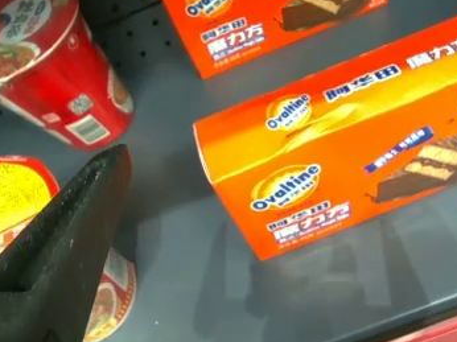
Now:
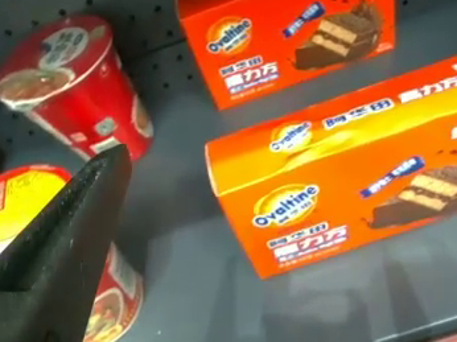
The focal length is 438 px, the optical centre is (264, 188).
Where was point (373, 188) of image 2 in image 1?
[378, 162]
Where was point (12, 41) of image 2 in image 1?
out of view
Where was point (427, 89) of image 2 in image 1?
[437, 52]
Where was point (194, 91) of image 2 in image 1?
[174, 59]
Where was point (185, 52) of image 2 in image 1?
[161, 16]
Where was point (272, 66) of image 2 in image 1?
[258, 28]
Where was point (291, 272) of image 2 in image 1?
[291, 252]
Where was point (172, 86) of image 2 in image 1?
[149, 54]
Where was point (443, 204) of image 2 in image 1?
[449, 173]
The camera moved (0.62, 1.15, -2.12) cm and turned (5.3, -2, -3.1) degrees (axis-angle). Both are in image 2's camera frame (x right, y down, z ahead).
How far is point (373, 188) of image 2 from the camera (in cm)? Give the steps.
Match in image 1: (378, 162)
Lens distortion: small
Corrected for the turn = (378, 162) rotated by (-5.3, 2, 3.1) degrees = (395, 209)
Parallax in x = 395 - 373 = 22 px
Pixels from centre = 395 - 264 = 131 px
Depth = (focal length × move right - pixels from centre × move ahead) / parallax = (438 × 0.62 - 131 × (-2.12)) / 22 = (271.56 - (-277.72)) / 22 = 549.28 / 22 = 25.0 cm
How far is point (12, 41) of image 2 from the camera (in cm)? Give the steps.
Match in image 1: out of view, so can't triangulate
Depth ≈ 36.6 cm
